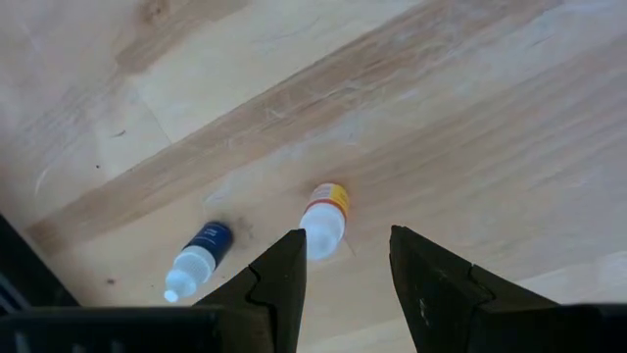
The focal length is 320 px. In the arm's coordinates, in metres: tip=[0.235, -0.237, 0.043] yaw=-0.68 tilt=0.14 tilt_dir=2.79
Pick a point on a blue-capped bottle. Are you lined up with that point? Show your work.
Blue-capped bottle: at (197, 261)
Spot straight below the gripper: (350, 184)
Gap right in the picture ≈ -0.067 m
Gap up in the picture ≈ -0.028 m
Picture right, in the arm's axes = (cos(yaw), sin(yaw)) = (cos(-0.68), sin(-0.68)) = (0.778, -0.629)
Picture up, in the arm's axes = (-sin(yaw), cos(yaw)) = (0.629, 0.778)
Move = gap right × picture right + gap up × picture up = -0.067 × (0.778, -0.629) + (-0.028) × (0.629, 0.778) = (-0.070, 0.020) m
Goal = tip + move = (0.235, -0.237) + (-0.070, 0.020) = (0.165, -0.217) m
Length of the move = √((-0.070)² + 0.020²) = 0.073 m
Lined up (within 0.02 m)? 0.073 ≥ 0.02, so no
